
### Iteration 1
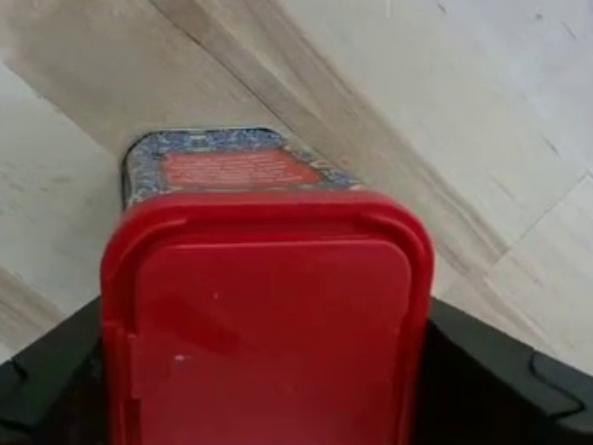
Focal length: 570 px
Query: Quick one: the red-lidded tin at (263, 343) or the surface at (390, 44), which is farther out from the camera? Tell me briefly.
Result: The surface at (390, 44) is the farther one.
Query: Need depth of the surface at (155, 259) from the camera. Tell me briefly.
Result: Its depth is about 72 mm.
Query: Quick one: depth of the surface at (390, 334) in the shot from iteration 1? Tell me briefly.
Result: The depth is 84 mm.

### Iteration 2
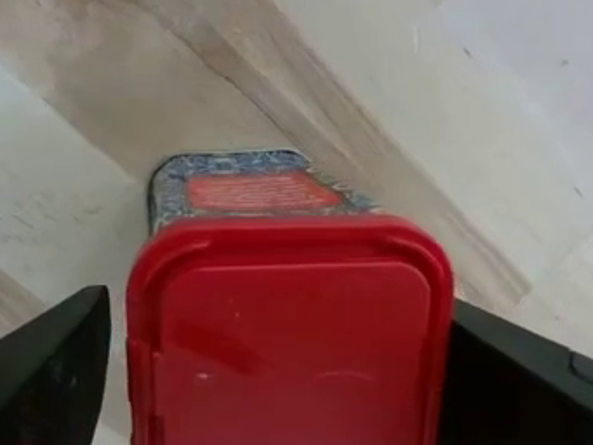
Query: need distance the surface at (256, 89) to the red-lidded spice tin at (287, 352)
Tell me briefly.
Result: Around 89 mm, point to point.
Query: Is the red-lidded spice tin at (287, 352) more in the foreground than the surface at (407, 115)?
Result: yes
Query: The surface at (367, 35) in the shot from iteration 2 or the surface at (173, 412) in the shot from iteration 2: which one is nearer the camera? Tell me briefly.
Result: Looks like the surface at (173, 412) in the shot from iteration 2.
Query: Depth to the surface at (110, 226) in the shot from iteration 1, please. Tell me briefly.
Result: The camera is 149 mm from the surface at (110, 226) in the shot from iteration 1.

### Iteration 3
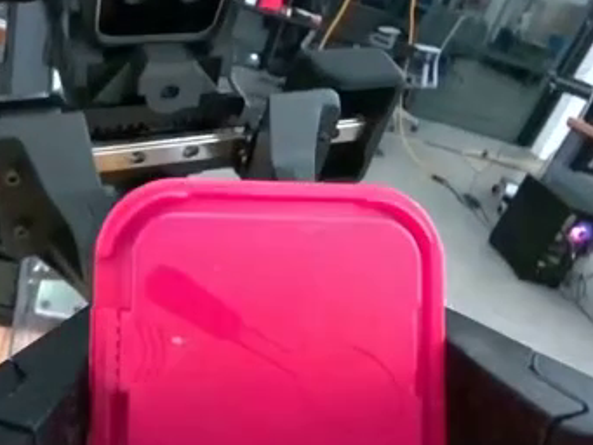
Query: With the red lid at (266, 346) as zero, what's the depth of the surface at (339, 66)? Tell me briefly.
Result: The gap is 139 mm.
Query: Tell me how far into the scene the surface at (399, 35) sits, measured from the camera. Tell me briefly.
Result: Roughly 4731 mm.

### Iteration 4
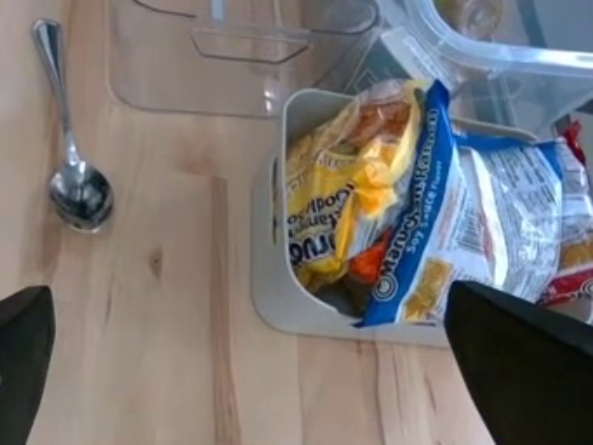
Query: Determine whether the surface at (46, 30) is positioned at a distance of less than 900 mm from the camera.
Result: yes
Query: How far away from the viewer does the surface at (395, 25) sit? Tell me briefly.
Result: Maybe 387 mm.
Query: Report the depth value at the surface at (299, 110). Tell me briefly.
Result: It's about 357 mm away.

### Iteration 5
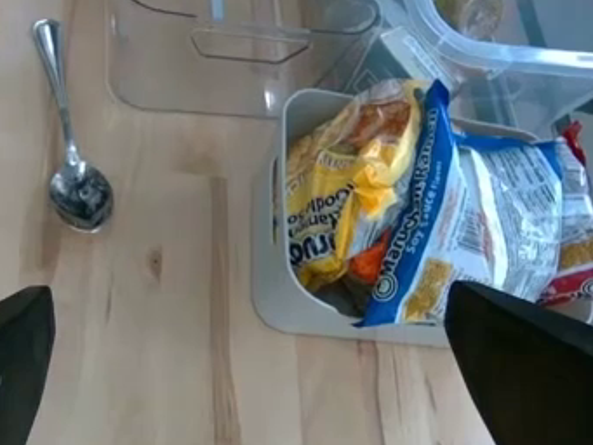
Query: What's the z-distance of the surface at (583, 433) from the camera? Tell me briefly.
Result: Maybe 81 mm.
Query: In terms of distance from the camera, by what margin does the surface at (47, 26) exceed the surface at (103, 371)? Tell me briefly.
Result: By about 77 mm.
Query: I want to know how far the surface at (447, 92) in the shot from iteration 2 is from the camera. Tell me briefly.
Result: Its depth is about 161 mm.

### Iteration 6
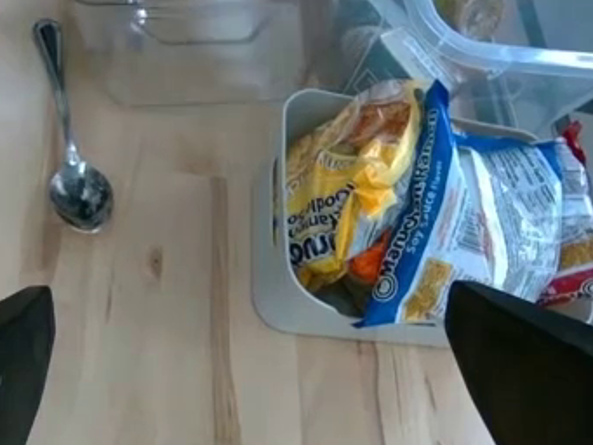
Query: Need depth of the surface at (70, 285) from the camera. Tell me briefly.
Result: Roughly 326 mm.
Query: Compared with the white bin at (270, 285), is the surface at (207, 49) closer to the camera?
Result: no
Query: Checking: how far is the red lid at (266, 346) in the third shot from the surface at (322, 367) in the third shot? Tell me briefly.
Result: I get 8 mm.
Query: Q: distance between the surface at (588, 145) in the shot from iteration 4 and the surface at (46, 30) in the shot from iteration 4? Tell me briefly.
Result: 1994 mm
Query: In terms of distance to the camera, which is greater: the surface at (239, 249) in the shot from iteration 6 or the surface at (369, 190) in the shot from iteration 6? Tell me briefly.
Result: Probably the surface at (239, 249) in the shot from iteration 6.
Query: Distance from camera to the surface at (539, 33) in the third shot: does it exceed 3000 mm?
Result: yes
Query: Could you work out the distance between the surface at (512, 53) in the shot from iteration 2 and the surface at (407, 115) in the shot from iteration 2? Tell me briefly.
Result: Around 32 mm, point to point.
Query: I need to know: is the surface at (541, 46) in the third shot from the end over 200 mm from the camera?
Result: yes
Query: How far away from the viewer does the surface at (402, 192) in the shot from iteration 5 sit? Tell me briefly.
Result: Depth: 309 mm.
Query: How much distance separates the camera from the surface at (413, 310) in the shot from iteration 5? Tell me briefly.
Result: Roughly 313 mm.
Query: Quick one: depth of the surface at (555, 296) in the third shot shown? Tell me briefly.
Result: Maybe 3290 mm.
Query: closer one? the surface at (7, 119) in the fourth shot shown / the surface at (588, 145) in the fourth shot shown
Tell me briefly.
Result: The surface at (7, 119) in the fourth shot shown, I think.
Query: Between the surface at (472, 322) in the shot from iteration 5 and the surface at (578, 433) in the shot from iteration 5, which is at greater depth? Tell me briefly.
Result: That would be the surface at (472, 322) in the shot from iteration 5.
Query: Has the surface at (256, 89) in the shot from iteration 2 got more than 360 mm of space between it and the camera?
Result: no
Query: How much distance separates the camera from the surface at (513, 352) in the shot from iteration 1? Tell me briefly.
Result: 81 mm, roughly.
